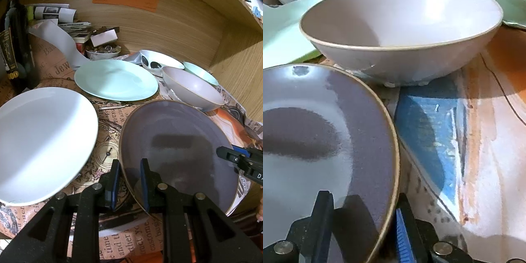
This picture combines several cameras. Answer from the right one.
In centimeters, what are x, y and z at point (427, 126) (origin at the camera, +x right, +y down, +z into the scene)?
(2.2, -0.3, 16.3)

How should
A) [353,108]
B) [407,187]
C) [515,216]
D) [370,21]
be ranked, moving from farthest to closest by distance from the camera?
[370,21] > [353,108] > [407,187] > [515,216]

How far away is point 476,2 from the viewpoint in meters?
0.193

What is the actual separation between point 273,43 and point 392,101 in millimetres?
199

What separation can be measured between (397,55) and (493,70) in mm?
105

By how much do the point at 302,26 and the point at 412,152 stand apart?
0.390ft

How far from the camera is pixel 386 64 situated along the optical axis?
0.473ft

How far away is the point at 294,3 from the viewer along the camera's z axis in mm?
330

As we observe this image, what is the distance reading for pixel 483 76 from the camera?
7.61 inches

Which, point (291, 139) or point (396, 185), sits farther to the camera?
point (291, 139)

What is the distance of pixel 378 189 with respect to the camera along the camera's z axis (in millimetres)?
119

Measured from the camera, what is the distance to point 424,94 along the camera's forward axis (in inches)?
7.31

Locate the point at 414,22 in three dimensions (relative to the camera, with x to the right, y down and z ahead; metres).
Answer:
(0.023, -0.110, 0.242)

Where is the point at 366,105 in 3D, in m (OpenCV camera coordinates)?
(-0.017, -0.016, 0.153)

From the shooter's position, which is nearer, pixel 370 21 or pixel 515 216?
pixel 515 216

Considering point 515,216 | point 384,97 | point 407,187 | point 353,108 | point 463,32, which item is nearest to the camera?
point 515,216

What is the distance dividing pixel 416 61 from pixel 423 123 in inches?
1.68

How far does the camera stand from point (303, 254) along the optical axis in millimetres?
73

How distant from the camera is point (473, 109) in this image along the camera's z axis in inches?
6.64

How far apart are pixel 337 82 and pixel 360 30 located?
0.089 m

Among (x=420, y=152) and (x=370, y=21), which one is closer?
(x=420, y=152)

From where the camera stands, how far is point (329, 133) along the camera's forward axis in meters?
0.158

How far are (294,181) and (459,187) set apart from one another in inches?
3.82
